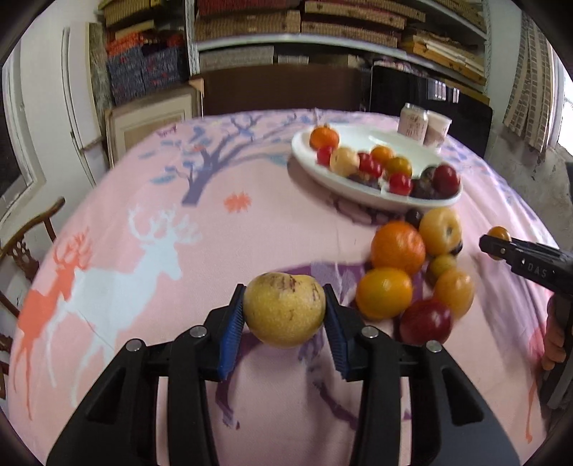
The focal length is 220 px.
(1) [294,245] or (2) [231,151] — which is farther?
(2) [231,151]

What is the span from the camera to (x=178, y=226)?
216 mm

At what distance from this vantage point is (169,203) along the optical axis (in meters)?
0.246

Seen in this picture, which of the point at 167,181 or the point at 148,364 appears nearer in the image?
the point at 148,364

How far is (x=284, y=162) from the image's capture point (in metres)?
0.309

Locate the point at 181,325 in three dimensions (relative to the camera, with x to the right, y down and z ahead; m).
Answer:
(-0.075, 0.066, 0.141)

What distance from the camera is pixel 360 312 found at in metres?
0.150

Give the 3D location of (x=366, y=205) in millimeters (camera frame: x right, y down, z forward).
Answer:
(97, -35, 239)

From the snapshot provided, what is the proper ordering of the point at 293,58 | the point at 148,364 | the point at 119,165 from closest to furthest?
1. the point at 148,364
2. the point at 119,165
3. the point at 293,58

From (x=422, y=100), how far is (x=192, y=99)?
8.338 ft

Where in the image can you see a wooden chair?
(24, 247)

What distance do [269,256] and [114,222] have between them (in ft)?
0.643

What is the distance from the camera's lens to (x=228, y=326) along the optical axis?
8.0cm

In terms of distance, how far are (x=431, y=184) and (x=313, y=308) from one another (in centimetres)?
23.8

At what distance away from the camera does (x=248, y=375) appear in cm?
11.9

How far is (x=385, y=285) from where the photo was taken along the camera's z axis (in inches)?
5.22

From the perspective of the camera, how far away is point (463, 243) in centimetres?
19.7

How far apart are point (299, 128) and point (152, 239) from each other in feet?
1.183
